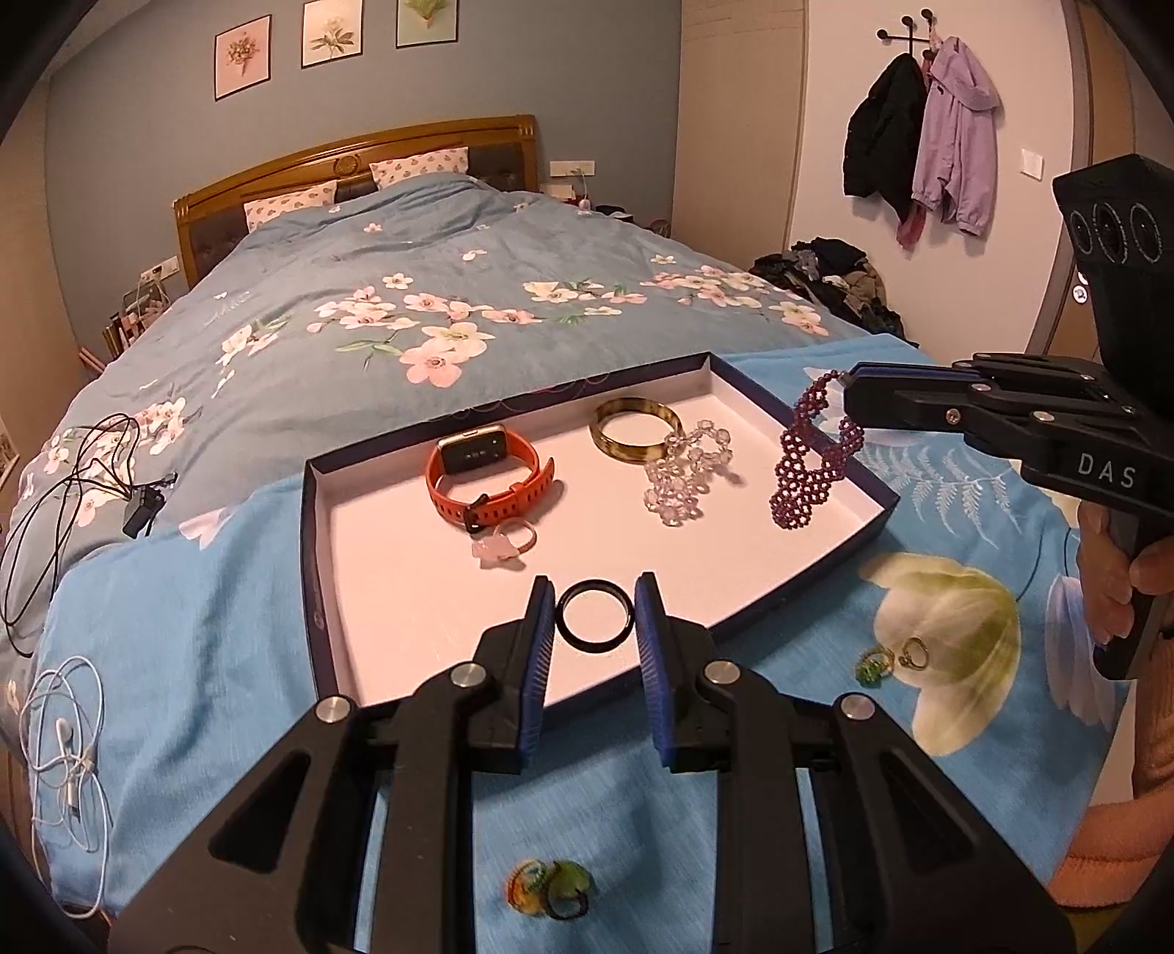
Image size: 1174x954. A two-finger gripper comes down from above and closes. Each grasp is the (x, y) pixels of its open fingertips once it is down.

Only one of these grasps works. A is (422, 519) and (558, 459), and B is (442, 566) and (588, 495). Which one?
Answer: A

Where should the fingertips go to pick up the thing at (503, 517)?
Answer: [[415, 506], [572, 481]]

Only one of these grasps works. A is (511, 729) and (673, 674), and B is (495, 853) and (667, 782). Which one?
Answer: A

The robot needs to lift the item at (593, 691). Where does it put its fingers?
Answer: [[582, 680], [610, 730]]

